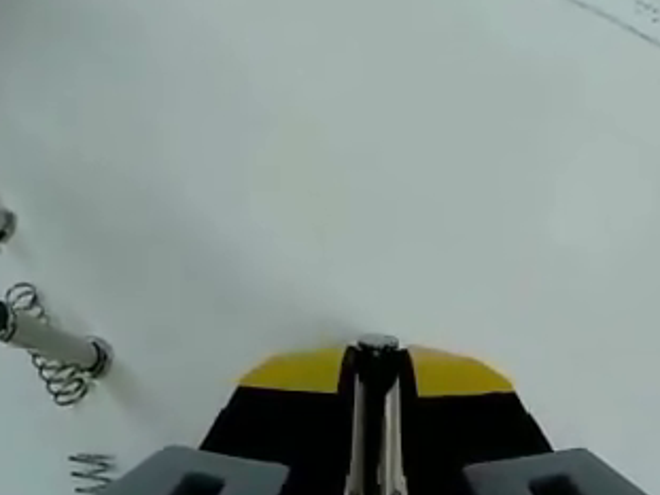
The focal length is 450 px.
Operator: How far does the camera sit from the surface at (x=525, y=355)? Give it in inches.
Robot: It's roughly 6.0 in from the lens.
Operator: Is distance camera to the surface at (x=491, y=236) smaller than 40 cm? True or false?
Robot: True.
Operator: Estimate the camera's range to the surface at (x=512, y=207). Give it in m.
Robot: Its depth is about 0.174 m.
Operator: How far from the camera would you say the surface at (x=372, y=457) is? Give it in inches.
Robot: I'd say 5.0 in.
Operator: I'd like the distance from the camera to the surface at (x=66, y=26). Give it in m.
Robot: About 0.237 m from the camera.
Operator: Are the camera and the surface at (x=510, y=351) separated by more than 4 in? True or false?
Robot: True.
